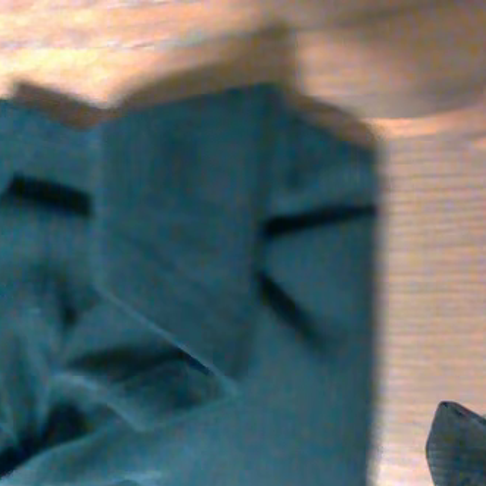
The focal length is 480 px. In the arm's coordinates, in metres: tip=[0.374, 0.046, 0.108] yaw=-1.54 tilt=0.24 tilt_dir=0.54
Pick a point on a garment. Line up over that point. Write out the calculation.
Garment: pixel (102, 278)
Where the gripper would land: (227, 297)
Gap right in the image ≈ -0.048 m
Gap up in the image ≈ 0.008 m
Image right, in the arm's axes = (cos(yaw), sin(yaw)) = (cos(-1.54), sin(-1.54)) = (0.031, -1.000)
Image up, in the arm's axes = (-sin(yaw), cos(yaw)) = (1.000, 0.031)
Move = gap right × image right + gap up × image up = -0.048 × (0.031, -1.000) + 0.008 × (1.000, 0.031) = (0.007, 0.048) m
Goal = tip + move = (0.374, 0.046) + (0.007, 0.048) = (0.381, 0.094) m
Length of the move = √(0.007² + 0.048²) = 0.049 m
Lined up to begin with (within 0.02 m)? 0.049 ≥ 0.02, so no
